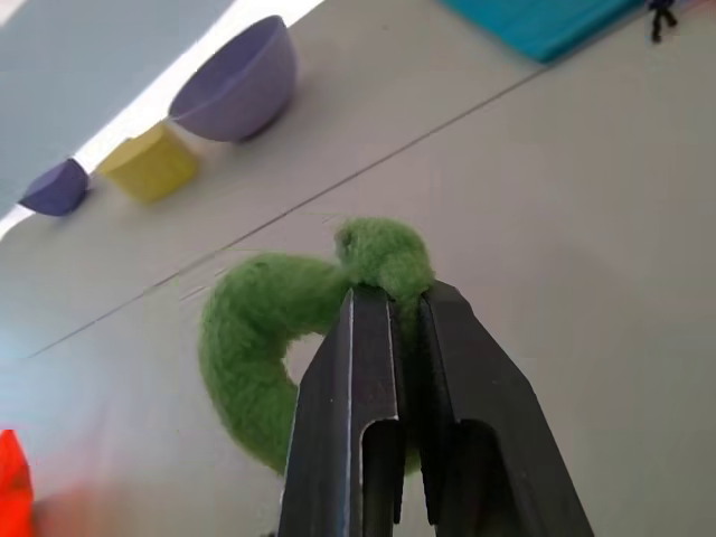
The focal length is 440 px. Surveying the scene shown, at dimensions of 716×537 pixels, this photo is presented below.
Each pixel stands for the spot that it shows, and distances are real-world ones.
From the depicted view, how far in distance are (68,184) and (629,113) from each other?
2.150ft

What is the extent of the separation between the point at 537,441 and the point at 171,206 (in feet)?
1.403

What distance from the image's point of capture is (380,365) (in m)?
0.064

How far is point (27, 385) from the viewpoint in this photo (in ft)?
1.217

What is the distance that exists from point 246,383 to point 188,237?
0.298 m

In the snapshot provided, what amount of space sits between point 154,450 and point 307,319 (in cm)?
18.9

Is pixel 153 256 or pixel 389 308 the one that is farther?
pixel 153 256

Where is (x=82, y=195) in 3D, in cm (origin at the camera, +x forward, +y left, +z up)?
(63.5, 39.2, 10.5)

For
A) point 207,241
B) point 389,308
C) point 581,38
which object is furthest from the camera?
point 207,241

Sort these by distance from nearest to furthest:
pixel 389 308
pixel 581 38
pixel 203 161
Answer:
pixel 389 308 < pixel 581 38 < pixel 203 161

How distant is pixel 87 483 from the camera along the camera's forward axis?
245mm

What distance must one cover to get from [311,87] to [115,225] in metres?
0.271

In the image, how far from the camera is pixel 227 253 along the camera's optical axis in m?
0.311

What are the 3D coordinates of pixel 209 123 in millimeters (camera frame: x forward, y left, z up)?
(383, 124, 125)

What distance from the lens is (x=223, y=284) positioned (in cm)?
9.7

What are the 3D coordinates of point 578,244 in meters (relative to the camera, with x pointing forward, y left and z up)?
(0.162, -0.083, 0.009)

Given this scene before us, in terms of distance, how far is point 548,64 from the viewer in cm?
23.3

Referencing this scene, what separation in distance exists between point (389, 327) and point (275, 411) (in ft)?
0.117

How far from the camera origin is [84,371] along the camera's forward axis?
0.328 metres

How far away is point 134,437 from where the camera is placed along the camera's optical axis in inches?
9.64

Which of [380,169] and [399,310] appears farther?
[380,169]

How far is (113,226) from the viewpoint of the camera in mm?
492
